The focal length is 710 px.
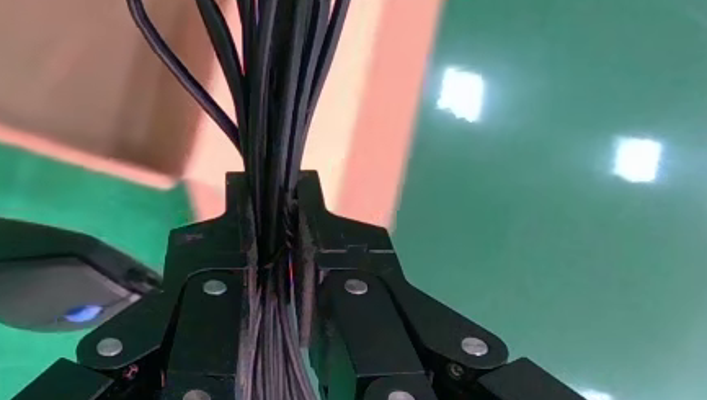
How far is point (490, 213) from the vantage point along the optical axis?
69.9cm

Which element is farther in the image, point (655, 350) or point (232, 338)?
point (655, 350)

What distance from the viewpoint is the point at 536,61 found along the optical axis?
0.732 metres

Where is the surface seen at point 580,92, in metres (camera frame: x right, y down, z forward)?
(0.229, -0.112, 0.782)

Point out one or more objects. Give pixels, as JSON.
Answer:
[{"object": "mouse", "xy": [33, 271]}]

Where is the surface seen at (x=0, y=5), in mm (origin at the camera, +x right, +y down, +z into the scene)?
(-206, -115, 389)

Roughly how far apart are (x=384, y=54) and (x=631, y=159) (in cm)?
38.6

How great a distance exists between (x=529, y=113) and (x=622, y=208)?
0.632ft

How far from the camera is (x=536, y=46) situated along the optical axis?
731mm

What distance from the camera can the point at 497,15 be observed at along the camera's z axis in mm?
692

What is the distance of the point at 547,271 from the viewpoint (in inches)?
30.01

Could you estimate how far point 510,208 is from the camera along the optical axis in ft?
2.356

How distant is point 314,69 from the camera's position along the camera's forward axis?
143 mm

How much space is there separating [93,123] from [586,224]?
556mm

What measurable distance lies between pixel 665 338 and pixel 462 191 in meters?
0.404

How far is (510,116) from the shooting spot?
0.711 metres

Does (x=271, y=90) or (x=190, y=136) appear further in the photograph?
(x=190, y=136)

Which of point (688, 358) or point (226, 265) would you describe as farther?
point (688, 358)
